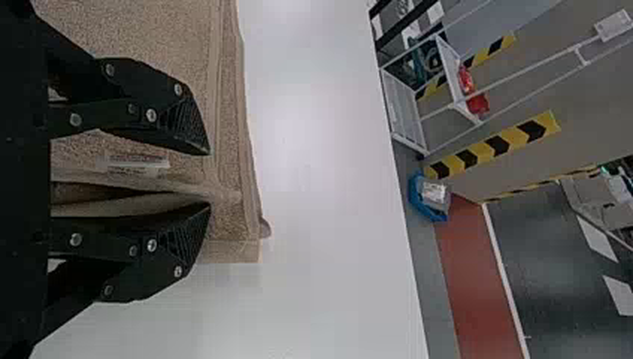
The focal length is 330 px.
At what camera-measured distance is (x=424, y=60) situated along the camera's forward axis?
2.484 meters

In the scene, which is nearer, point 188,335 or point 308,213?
point 188,335

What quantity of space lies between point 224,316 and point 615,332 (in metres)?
5.827

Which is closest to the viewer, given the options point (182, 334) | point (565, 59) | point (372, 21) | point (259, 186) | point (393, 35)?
point (182, 334)

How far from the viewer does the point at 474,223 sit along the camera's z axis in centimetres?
249.9

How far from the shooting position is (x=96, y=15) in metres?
0.222

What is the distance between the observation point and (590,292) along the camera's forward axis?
4.109 metres

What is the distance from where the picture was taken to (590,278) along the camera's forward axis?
4.358m

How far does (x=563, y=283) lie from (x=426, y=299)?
277.8 centimetres

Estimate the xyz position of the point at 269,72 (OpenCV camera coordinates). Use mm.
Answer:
(-53, -108, 330)

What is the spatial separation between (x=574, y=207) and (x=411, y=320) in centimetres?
643.7

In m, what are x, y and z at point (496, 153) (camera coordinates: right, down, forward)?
(1.040, -0.147, 1.916)

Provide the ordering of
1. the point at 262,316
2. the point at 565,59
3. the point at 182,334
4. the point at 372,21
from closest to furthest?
the point at 182,334 → the point at 262,316 → the point at 565,59 → the point at 372,21

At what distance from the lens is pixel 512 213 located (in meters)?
3.227

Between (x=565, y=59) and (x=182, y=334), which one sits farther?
(x=565, y=59)

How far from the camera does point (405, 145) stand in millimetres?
2205

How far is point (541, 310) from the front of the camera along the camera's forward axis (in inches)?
108.94

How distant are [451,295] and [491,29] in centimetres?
170.4

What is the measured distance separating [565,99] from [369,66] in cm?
169.4

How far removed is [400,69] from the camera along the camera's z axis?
101.45 inches

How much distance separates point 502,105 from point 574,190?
15.014 feet

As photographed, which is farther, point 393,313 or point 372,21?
point 372,21

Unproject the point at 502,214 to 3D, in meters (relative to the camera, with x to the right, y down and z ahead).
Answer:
(1.692, 0.341, 3.012)
